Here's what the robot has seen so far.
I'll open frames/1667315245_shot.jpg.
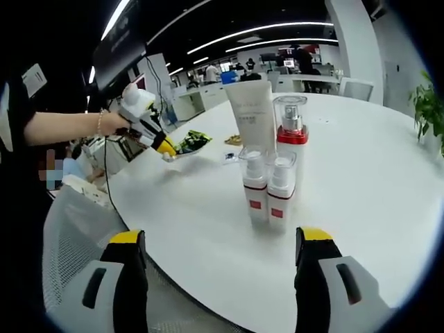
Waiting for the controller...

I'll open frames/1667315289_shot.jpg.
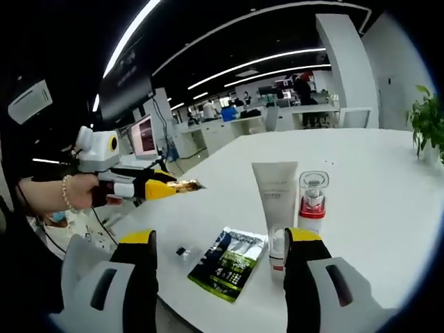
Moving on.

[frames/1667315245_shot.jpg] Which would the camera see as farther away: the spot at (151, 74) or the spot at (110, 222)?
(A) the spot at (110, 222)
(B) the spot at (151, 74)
B
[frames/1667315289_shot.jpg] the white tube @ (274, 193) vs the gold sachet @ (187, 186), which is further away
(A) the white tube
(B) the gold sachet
B
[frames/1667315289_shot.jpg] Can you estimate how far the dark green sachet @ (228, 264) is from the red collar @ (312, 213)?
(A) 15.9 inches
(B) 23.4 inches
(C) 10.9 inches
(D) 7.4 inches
D
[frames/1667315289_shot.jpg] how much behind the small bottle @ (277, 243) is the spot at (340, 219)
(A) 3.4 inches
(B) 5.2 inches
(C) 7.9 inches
A
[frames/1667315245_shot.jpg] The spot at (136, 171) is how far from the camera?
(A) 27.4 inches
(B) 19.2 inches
B
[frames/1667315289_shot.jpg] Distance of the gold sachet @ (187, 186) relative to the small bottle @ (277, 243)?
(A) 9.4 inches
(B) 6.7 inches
B
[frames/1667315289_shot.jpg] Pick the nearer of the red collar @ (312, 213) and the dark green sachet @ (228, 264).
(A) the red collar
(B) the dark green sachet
A
